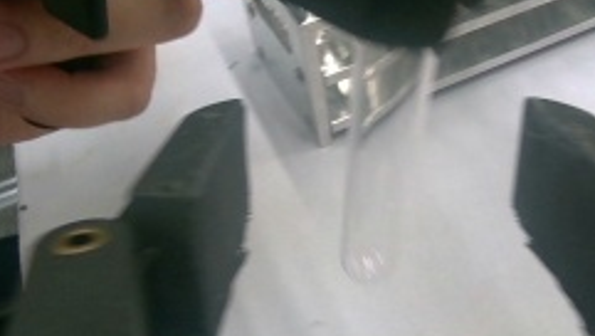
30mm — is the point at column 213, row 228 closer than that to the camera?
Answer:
no
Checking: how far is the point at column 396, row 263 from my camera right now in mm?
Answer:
220mm
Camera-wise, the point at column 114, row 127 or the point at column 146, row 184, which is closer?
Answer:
the point at column 146, row 184
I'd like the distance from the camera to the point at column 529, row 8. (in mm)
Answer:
282mm
